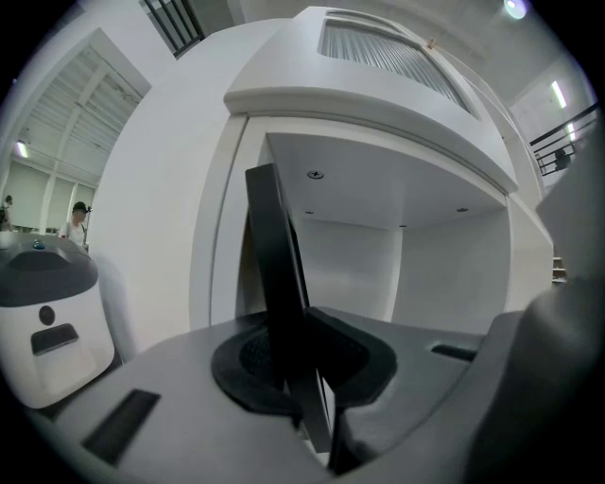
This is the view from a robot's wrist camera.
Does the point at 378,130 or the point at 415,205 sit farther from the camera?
the point at 415,205
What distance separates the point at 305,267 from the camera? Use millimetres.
304 mm
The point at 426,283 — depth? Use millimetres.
199 mm
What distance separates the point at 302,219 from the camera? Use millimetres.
305 mm
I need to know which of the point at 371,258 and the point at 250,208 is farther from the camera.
the point at 371,258
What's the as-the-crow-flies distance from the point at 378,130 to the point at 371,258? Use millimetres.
279 mm
